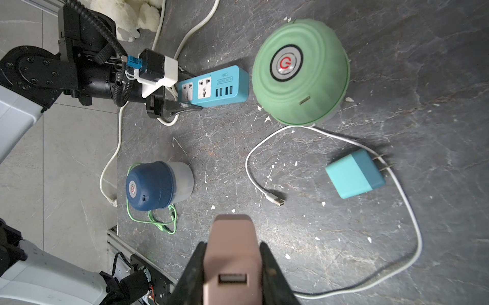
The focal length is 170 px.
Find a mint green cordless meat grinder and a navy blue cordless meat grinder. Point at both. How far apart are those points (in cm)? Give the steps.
Mint green cordless meat grinder: at (300, 71), depth ~ 14.4 cm
Navy blue cordless meat grinder: at (150, 186), depth ~ 31.3 cm
Offset in the image plane ~ 24.1 cm
Depth offset = 31.3 - 14.4 = 16.9 cm
Straight-line distance = sqrt(offset in the image plane**2 + depth offset**2) = sqrt(24.1**2 + 16.9**2) = 29.4 cm
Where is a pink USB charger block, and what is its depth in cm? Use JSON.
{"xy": [232, 238], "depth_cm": 7.9}
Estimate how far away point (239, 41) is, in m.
0.31
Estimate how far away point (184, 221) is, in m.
0.41
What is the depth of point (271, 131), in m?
0.28
